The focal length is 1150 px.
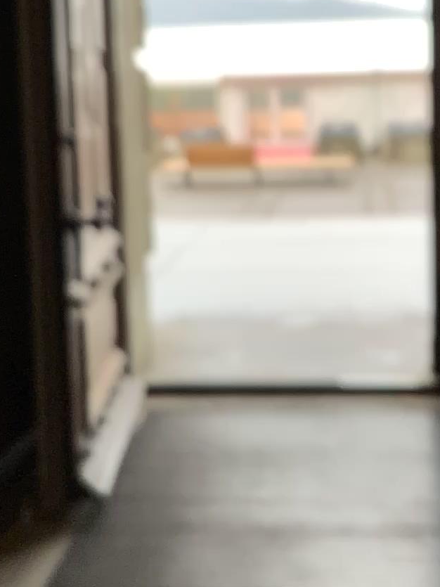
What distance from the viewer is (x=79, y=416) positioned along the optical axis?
4.03m

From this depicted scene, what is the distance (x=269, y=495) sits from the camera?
3899 mm

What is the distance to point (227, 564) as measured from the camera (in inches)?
134

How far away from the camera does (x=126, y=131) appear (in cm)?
484

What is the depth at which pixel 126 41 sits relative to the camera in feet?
15.6

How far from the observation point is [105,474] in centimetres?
413
